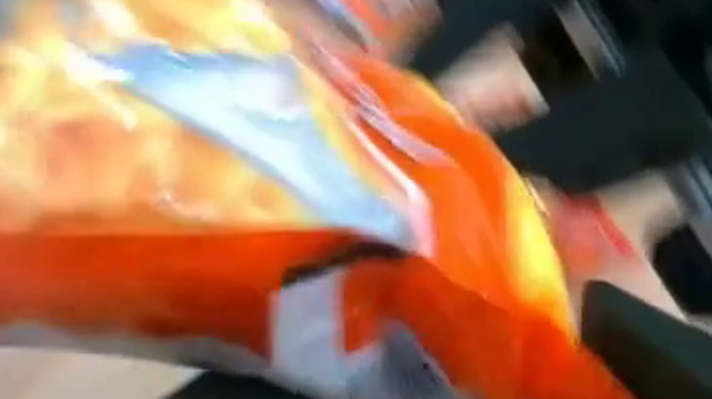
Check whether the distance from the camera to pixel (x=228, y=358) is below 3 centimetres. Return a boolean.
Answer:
false
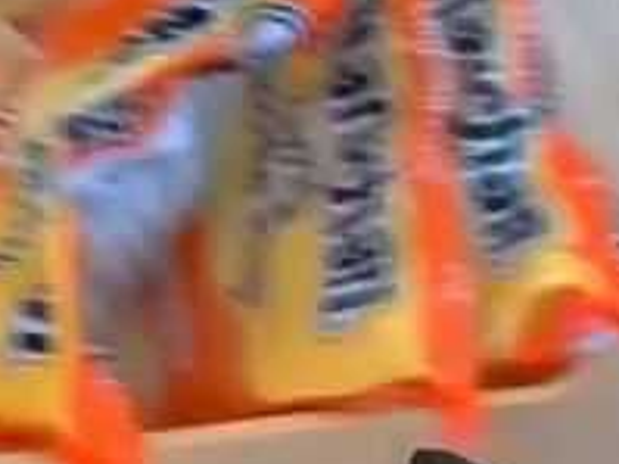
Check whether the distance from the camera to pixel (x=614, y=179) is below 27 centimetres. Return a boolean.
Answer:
false
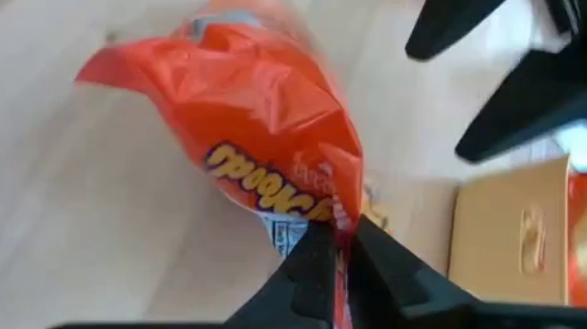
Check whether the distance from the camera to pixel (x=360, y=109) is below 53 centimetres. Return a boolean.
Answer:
true
